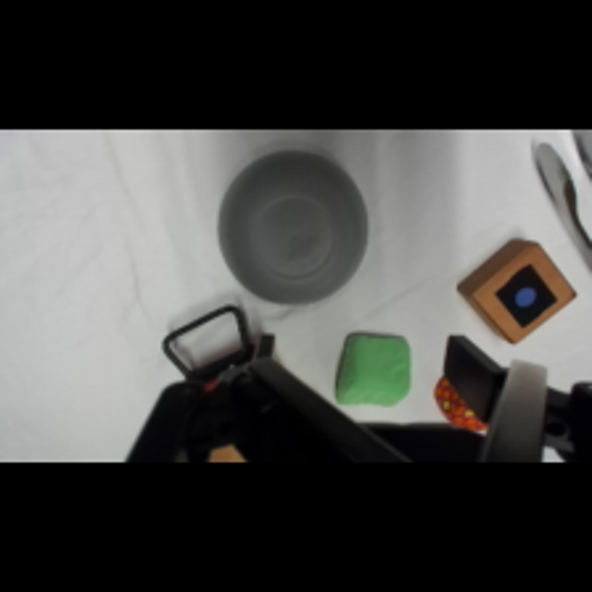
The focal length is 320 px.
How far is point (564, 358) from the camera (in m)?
0.428
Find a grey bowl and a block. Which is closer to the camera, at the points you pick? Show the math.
Grey bowl: at (292, 228), depth ≈ 31.1 cm
Block: at (516, 292), depth ≈ 36.1 cm
Compare the depths: 31.1 < 36.1
Answer: grey bowl
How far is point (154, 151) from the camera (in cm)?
34.7
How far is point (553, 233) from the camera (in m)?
0.383
